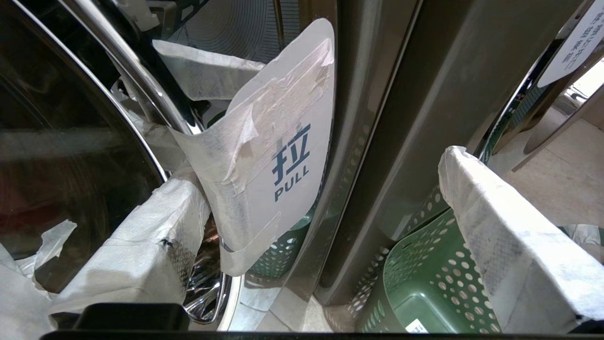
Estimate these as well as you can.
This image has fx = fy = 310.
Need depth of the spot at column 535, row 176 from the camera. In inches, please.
38.9 in
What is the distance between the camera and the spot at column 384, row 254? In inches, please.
18.0 in
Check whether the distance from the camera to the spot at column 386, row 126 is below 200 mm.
Nope
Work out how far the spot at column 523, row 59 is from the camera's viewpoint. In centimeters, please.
23.3 cm
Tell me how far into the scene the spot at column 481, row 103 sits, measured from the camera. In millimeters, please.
257 mm
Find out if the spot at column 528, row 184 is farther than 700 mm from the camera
Yep
